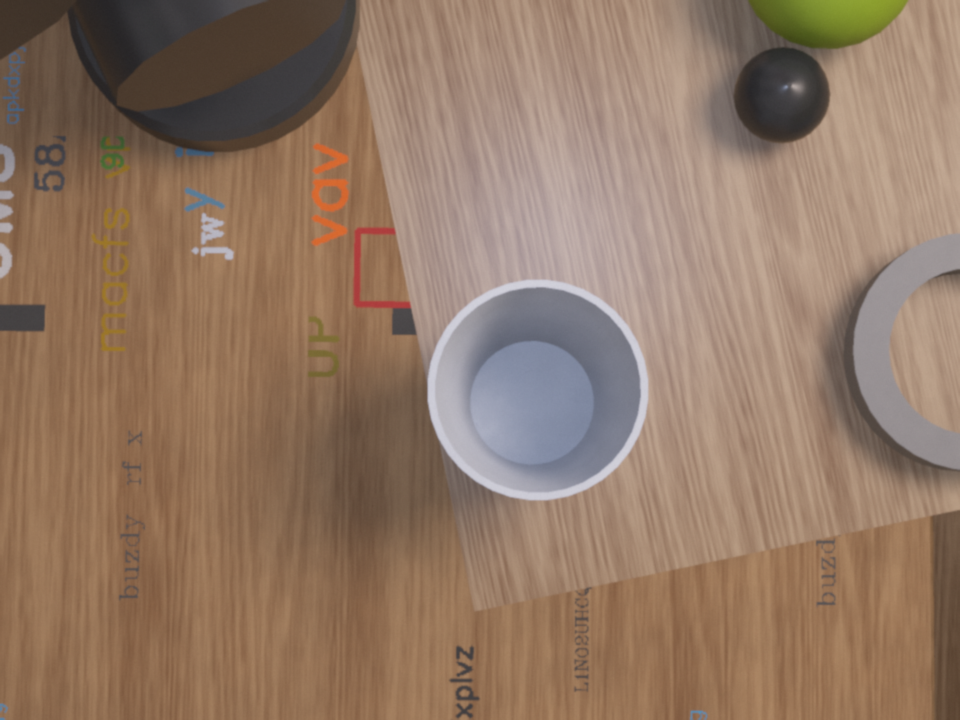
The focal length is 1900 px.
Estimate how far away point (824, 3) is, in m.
0.83
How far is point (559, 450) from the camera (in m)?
0.88
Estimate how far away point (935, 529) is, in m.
1.76
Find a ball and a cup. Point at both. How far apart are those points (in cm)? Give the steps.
Ball: at (782, 95), depth ≈ 85.3 cm
Cup: at (537, 389), depth ≈ 88.3 cm
Gap across the image ≈ 17.1 cm
Depth gap = 88.3 - 85.3 = 3.0 cm
Distance = √(gap across the image² + depth gap²) = √(17.1² + 3.0²) = 17.4 cm
